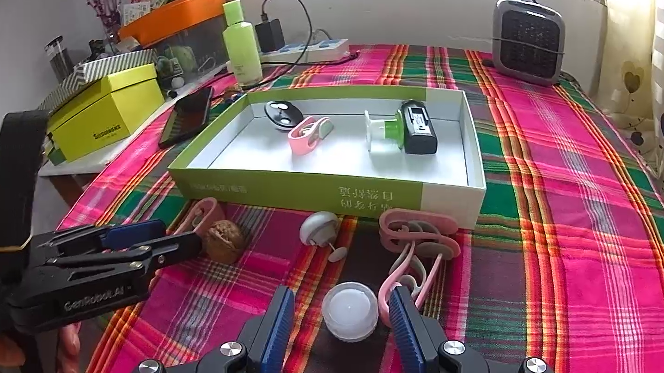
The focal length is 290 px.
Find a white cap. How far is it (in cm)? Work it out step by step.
Location: (350, 313)
Edges: (349, 281), (349, 342)
Size in the image = 342 − 281 = 61 px
True size ≈ 3.0 cm
Depth = focal length × true size ÷ size in the image = 290 × 3.0 ÷ 61 = 14.3 cm
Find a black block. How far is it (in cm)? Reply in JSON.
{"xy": [417, 128], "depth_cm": 21.9}
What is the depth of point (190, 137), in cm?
32.7
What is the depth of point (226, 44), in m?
0.372
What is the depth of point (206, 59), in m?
0.566
